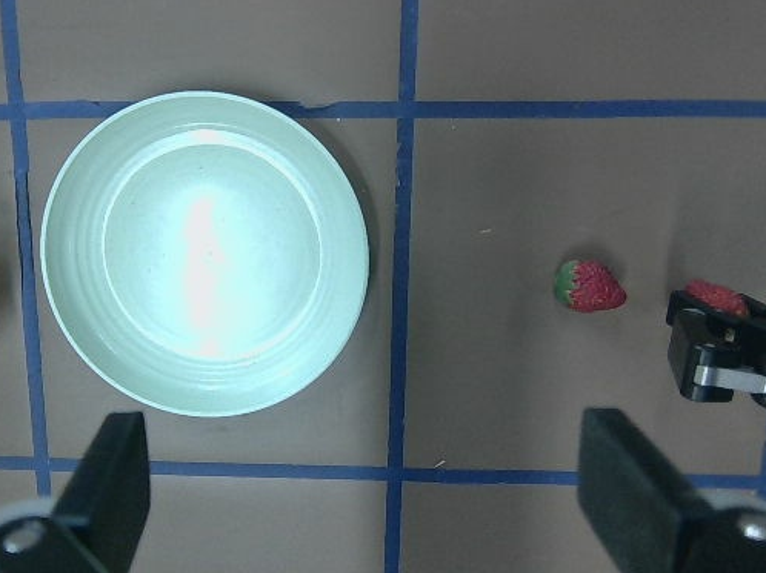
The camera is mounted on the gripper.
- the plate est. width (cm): 20
